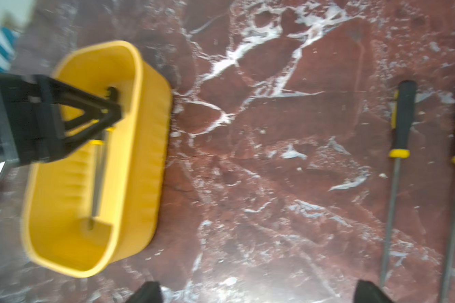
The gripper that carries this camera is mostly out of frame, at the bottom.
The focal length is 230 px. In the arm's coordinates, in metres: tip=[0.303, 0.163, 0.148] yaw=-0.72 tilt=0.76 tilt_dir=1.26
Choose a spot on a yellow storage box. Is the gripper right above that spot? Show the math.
Yellow storage box: pixel (74, 249)
Spot straight below the gripper: (308, 250)
Offset right in the image ≈ -0.288 m
Offset up in the image ≈ -0.010 m
Image right, in the arm's axes = (cos(yaw), sin(yaw)) = (cos(-0.72), sin(-0.72)) = (0.752, -0.659)
Image up, in the arm's axes = (-sin(yaw), cos(yaw)) = (0.659, 0.752)
Move = offset right × image right + offset up × image up = -0.288 × (0.752, -0.659) + (-0.010) × (0.659, 0.752) = (-0.223, 0.182) m
Target = tip + move = (0.303, 0.163) + (-0.223, 0.182) = (0.080, 0.345) m
Length of the move = √((-0.223)² + 0.182²) = 0.288 m
Lined up (within 0.02 m)? 0.288 ≥ 0.02, so no
